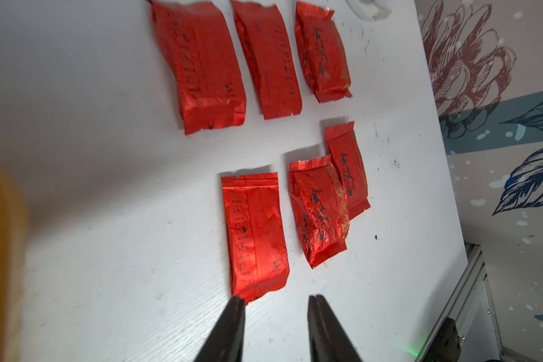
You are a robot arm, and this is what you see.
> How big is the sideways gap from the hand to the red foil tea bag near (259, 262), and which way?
0.017 metres left
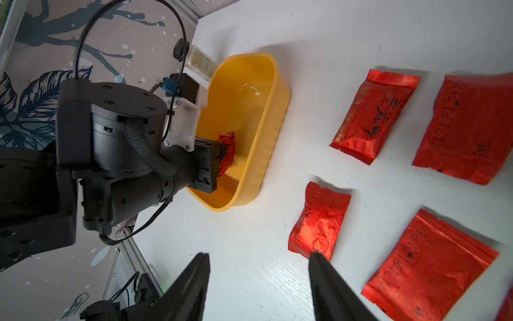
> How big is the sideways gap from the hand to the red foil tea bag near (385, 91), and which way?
0.151 metres right
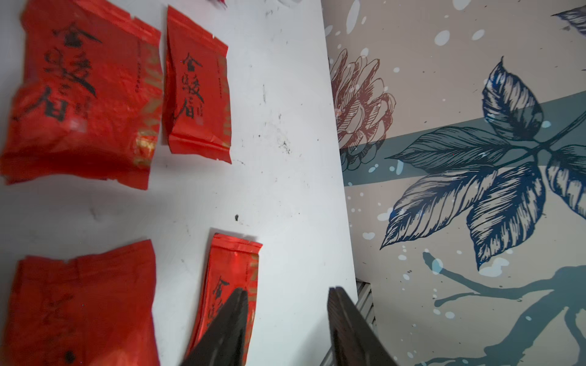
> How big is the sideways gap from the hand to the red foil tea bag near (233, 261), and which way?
0.051 metres left
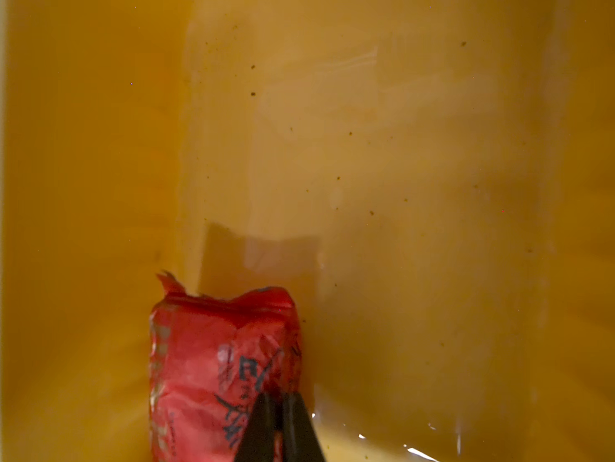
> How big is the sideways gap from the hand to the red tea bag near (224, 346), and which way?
0.019 metres left
